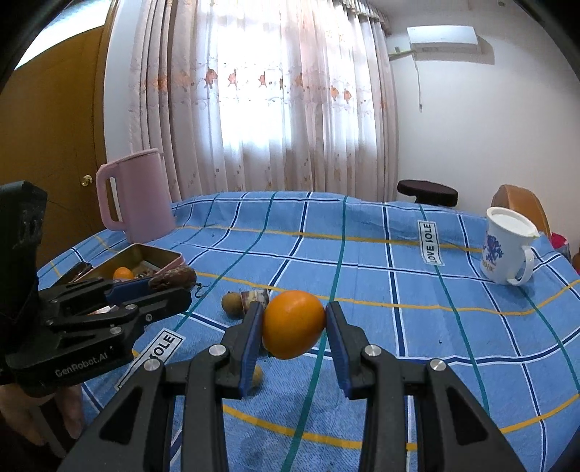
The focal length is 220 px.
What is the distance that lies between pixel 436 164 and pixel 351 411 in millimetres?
2493

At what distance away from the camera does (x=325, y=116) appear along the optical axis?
139.9 centimetres

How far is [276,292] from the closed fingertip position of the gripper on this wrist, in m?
0.138

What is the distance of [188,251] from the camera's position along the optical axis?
14.92 inches

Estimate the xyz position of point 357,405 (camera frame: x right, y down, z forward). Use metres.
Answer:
(0.049, 0.116, 0.132)

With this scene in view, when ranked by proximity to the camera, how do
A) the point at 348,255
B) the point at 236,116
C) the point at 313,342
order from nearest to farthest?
the point at 313,342 → the point at 348,255 → the point at 236,116

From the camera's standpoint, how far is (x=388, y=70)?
5.255ft

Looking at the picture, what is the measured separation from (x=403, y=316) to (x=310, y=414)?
141mm

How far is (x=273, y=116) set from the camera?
120.8cm

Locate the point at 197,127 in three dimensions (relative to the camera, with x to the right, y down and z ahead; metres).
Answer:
(-0.489, -0.634, 0.950)

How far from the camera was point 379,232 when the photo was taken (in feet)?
1.189

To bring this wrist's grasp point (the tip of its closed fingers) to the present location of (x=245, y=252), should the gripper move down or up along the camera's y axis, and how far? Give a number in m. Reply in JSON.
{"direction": "up", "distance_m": 0.033}

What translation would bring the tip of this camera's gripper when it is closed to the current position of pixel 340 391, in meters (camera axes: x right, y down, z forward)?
(0.037, 0.074, 0.016)

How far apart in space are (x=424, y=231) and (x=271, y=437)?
0.364m

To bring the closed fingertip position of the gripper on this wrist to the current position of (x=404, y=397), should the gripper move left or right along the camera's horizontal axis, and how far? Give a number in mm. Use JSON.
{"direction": "right", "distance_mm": 34}

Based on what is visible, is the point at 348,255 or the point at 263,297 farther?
the point at 348,255

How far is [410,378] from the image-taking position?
0.209ft

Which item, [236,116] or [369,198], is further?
[369,198]

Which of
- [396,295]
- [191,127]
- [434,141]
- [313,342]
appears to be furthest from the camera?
[434,141]

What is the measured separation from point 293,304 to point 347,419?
0.335 feet

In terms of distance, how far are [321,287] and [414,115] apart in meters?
2.498

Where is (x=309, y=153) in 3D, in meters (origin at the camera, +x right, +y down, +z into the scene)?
(0.110, -0.634, 1.371)

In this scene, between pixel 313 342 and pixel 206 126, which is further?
pixel 206 126

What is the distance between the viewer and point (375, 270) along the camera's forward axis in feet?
0.965

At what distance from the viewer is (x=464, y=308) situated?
0.201 metres

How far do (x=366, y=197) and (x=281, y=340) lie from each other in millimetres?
2114

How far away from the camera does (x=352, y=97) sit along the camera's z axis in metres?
1.531
